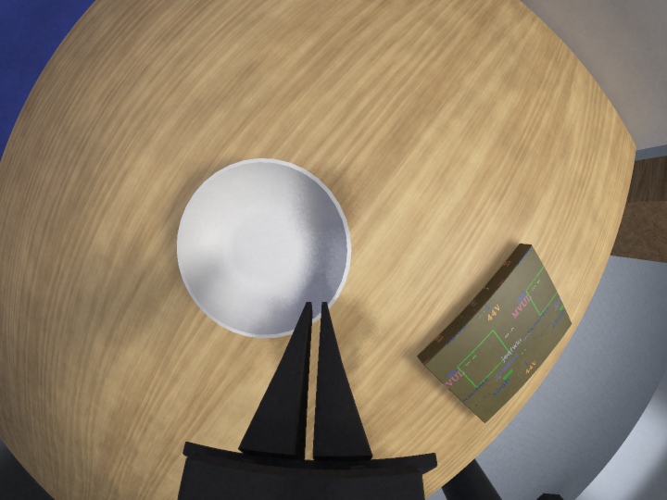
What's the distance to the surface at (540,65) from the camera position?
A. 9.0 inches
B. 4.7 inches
A. 9.0 inches
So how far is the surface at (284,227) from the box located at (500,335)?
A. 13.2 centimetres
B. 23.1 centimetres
B. 23.1 centimetres
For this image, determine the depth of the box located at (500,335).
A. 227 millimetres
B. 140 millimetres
A. 227 millimetres
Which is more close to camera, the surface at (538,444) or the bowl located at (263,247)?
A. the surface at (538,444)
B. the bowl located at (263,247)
B. the bowl located at (263,247)
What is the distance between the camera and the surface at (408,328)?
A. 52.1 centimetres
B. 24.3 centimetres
B. 24.3 centimetres
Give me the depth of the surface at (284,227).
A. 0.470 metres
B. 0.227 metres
B. 0.227 metres
